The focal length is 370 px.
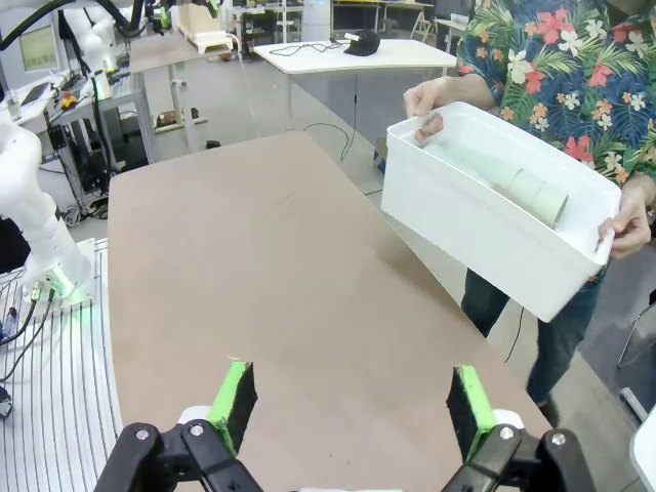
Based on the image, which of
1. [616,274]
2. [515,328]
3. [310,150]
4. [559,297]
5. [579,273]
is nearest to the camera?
[579,273]

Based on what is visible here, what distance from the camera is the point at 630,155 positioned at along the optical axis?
442 millimetres

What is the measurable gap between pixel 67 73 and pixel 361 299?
10.446 ft

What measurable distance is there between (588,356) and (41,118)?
11.311ft

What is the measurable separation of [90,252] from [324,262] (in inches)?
27.32

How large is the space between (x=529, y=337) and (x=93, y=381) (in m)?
1.821

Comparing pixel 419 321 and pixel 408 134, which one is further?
pixel 419 321

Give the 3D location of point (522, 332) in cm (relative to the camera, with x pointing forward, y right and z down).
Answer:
(166.5, 98.2, 37.1)

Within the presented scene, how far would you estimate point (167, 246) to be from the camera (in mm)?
727

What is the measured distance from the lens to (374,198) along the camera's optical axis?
2334mm

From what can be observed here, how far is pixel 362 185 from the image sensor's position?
243.6 centimetres

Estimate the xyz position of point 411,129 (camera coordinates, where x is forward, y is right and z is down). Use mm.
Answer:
(549, 132, -206)

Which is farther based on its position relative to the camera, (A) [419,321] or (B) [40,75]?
(B) [40,75]

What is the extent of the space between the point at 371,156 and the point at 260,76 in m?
2.329

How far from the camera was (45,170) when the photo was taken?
1899 mm

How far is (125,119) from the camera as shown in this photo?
270.9 cm

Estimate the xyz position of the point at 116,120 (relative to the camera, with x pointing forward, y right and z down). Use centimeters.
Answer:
(231.9, -159.4, -104.5)

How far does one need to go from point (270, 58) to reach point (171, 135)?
1.585 meters

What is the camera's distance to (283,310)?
62.7cm

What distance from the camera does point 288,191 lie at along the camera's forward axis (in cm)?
87.1

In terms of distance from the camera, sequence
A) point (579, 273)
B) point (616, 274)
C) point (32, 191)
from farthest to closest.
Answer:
point (616, 274), point (32, 191), point (579, 273)

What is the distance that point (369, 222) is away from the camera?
31.31 inches

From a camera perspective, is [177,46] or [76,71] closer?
[177,46]
